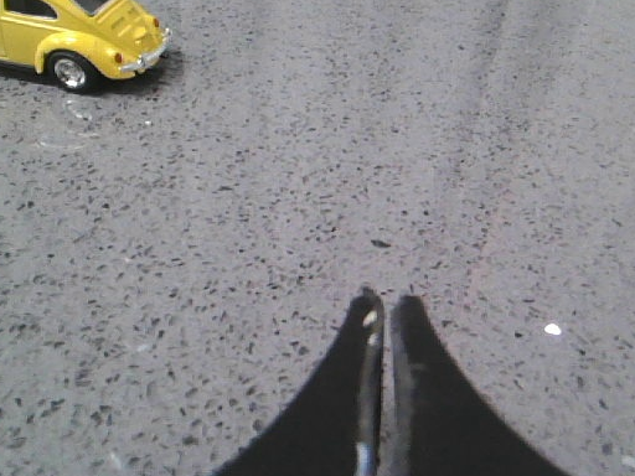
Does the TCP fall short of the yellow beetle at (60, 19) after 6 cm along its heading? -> Yes.
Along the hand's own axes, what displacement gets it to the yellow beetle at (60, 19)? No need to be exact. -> 0.12 m to the left, 0.04 m up and 0.15 m forward.
